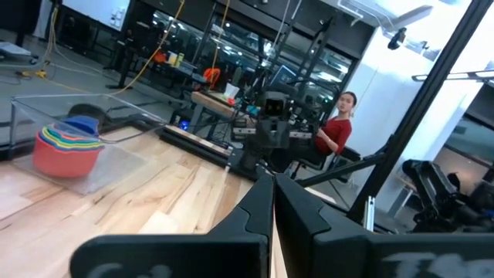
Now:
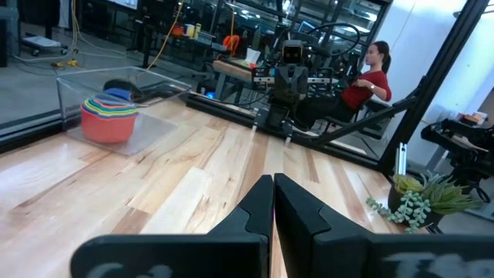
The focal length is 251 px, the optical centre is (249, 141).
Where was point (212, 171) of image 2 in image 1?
[178, 216]
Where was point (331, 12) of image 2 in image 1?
[309, 60]
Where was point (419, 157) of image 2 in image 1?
[381, 204]
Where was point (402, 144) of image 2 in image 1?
[371, 197]
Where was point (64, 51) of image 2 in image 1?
[33, 60]
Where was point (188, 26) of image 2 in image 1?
[171, 54]
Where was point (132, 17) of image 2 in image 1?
[114, 37]
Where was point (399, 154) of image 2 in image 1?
[367, 208]
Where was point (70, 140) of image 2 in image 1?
[15, 171]
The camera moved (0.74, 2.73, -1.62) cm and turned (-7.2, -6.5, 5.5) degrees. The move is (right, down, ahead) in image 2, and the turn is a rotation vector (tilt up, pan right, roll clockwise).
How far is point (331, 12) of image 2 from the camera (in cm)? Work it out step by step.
Same point in image 1: (309, 60)
Lens distortion: small
With the camera's turn undone = (309, 60) rotated by (7.2, 6.5, -5.5) degrees = (334, 13)
Shift in x = 334 - 331 = 3 px, too small to triangulate
Estimated depth ≈ 327.7 cm
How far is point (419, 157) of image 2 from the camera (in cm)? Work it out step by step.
Same point in image 1: (381, 204)
Lens distortion: small
With the camera's turn undone = (381, 204) rotated by (7.2, 6.5, -5.5) degrees = (421, 160)
Shift in y = 160 - 157 = 3 px, too small to triangulate
Estimated depth ≈ 311.2 cm
